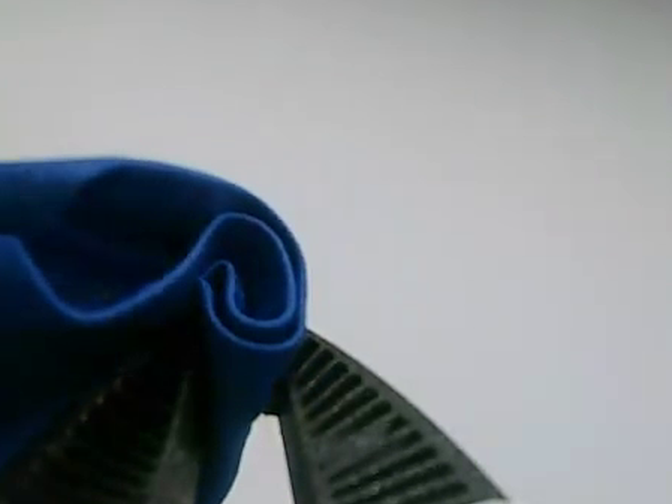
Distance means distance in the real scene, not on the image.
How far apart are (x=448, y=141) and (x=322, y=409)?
39.7 cm

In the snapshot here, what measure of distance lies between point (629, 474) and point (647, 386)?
0.051 m

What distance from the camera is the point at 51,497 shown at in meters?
0.085

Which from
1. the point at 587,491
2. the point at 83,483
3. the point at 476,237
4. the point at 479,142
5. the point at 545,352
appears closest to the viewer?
the point at 83,483

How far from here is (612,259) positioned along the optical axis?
0.399m

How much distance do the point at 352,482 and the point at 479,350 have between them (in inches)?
10.85

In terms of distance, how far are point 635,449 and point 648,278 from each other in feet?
0.363

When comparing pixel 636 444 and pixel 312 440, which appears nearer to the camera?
pixel 312 440

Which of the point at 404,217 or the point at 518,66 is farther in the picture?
the point at 518,66

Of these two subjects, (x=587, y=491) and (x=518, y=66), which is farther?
(x=518, y=66)

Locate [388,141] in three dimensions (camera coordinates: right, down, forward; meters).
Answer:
(0.037, -0.079, 0.483)

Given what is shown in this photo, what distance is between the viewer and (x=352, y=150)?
47.6 cm

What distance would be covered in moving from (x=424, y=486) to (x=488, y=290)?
0.999ft

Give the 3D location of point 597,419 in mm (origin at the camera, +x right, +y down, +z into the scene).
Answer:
(120, 77, 325)

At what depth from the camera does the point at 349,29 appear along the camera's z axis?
58.7 centimetres

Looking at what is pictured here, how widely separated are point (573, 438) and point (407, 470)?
249mm

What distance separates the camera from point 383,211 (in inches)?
17.05

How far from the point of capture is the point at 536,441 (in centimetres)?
31.6

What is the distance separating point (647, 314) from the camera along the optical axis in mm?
370

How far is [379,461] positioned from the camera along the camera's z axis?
9.6 centimetres

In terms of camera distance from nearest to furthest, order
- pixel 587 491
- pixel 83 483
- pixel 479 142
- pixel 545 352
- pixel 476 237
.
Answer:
pixel 83 483, pixel 587 491, pixel 545 352, pixel 476 237, pixel 479 142

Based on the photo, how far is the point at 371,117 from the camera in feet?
1.649

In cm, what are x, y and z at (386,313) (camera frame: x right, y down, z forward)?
(2.7, 3.3, 36.9)
